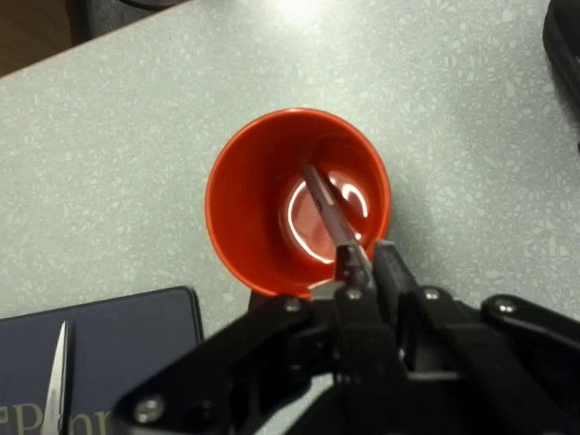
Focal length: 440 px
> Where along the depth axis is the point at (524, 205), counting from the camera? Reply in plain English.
About 24.7 cm.
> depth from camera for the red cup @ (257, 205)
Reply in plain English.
Its depth is about 25.2 cm.
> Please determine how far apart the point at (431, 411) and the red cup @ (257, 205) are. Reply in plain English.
About 17.9 cm.
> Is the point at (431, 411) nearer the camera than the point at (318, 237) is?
yep
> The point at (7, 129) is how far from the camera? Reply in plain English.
Maybe 37.5 cm.
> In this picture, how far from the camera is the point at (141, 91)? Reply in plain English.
The point at (141, 91) sits about 33.5 cm away.
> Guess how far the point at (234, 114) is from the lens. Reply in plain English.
Estimated at 30.9 cm.
